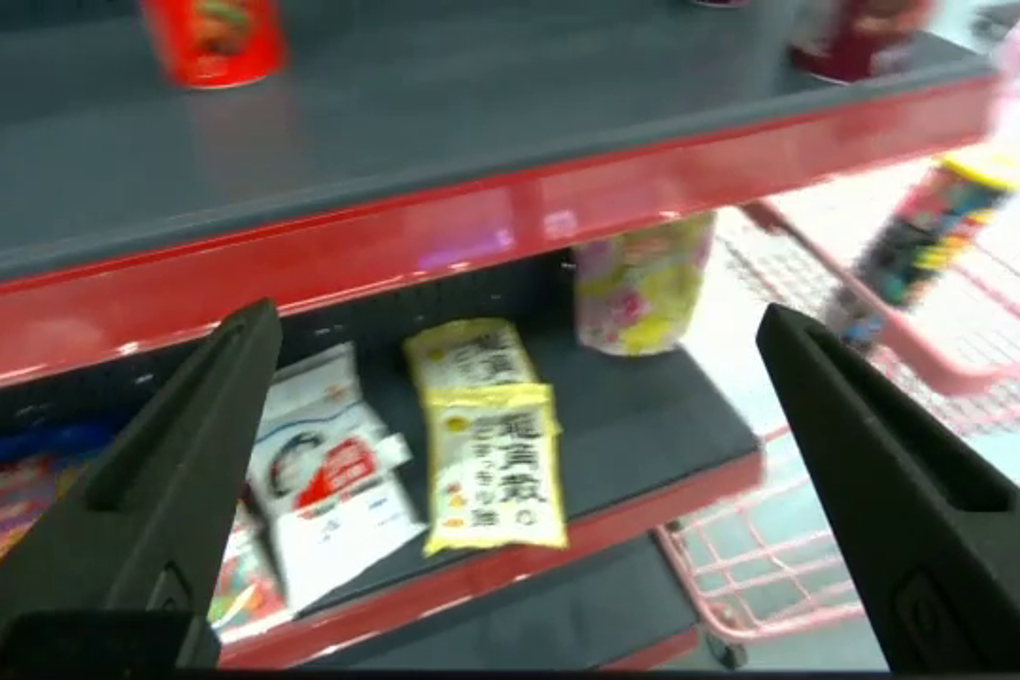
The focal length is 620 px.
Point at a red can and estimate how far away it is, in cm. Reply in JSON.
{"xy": [220, 44], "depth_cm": 34.7}
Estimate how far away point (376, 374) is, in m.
0.743
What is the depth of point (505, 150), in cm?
29.9
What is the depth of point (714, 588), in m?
1.040
